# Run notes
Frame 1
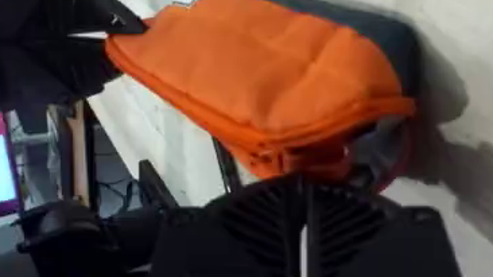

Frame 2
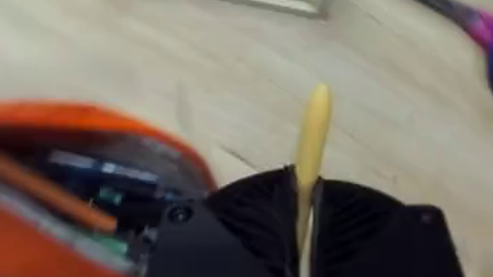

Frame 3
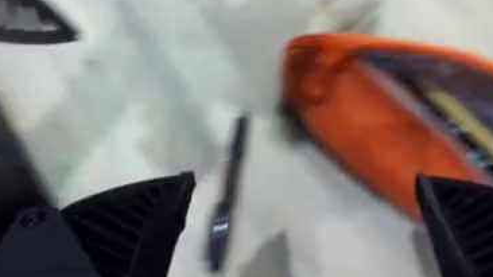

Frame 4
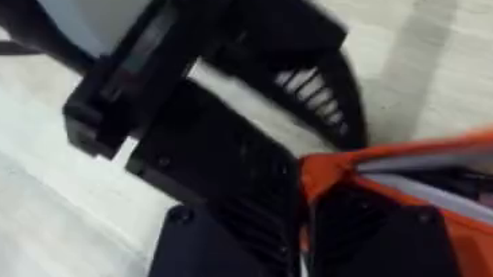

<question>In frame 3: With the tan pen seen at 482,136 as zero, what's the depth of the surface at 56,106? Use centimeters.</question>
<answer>12.6</answer>
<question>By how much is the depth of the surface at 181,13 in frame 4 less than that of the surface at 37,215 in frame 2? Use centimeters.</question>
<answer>7.8</answer>
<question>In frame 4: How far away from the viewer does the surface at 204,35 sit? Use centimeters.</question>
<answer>19.3</answer>
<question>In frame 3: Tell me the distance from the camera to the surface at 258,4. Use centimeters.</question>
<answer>44.8</answer>
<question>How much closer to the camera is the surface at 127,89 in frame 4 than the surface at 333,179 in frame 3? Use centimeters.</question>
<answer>21.1</answer>
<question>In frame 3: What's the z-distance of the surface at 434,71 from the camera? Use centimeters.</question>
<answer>32.7</answer>
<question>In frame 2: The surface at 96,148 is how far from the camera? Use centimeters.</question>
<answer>32.4</answer>
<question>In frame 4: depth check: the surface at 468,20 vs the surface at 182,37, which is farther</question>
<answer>surface at 468,20</answer>
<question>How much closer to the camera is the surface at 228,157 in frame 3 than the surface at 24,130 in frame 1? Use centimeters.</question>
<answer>196.9</answer>
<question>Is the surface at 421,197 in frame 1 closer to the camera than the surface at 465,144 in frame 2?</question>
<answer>yes</answer>
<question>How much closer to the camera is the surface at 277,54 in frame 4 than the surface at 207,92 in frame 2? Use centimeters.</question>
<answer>17.6</answer>
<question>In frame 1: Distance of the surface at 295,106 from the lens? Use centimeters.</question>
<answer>20.4</answer>
